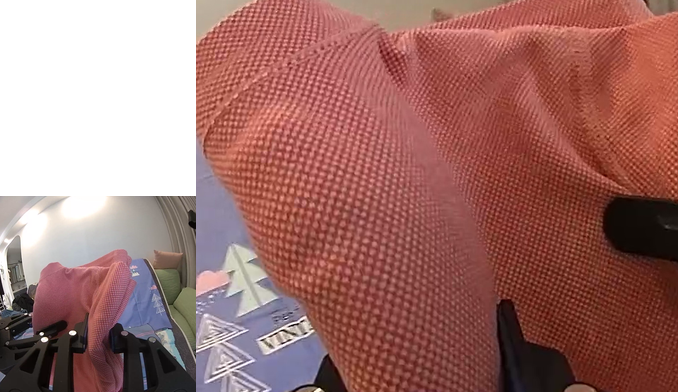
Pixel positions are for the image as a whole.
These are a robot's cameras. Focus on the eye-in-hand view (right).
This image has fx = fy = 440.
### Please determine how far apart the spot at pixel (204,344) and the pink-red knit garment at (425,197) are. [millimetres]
Straight line: 699 mm.

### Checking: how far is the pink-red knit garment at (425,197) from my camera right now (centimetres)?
It's about 9.9 cm away.

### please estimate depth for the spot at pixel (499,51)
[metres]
About 0.153 m.

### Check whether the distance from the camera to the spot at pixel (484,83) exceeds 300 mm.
No

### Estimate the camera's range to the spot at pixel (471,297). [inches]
Roughly 3.9 in.

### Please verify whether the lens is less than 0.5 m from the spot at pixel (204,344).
No

